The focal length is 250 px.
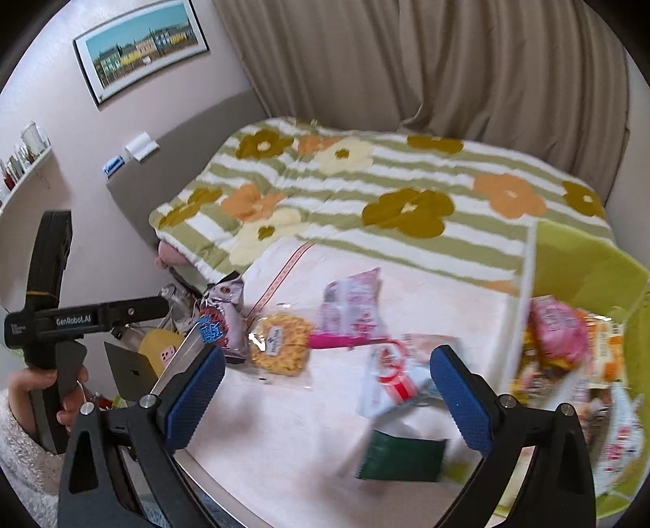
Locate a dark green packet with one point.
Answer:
(400, 455)

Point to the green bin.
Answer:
[589, 264]

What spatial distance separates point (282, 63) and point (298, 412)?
1.390 m

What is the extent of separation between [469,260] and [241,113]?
122.9 cm

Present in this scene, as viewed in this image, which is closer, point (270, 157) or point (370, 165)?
point (370, 165)

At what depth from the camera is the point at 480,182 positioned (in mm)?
606

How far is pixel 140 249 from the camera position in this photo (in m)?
0.848

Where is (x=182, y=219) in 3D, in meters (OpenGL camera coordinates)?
(-0.481, 0.191, -0.734)

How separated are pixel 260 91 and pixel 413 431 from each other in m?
1.501

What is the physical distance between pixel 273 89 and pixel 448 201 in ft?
3.640

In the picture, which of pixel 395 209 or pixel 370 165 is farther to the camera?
pixel 370 165

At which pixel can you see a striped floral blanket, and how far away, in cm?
(386, 191), 67.5 cm

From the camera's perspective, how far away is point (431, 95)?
0.796 metres

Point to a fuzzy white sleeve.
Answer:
(24, 443)

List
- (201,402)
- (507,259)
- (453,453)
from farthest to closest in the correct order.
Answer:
(507,259) → (453,453) → (201,402)

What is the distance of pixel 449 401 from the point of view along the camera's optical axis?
0.282 ft

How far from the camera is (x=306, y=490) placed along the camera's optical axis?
18.6 centimetres

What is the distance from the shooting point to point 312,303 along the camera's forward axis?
32.6 centimetres

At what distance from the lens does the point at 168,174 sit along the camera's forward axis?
849mm

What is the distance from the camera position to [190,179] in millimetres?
937

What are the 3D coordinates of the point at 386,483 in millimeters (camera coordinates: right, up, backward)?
(58, -195, -172)
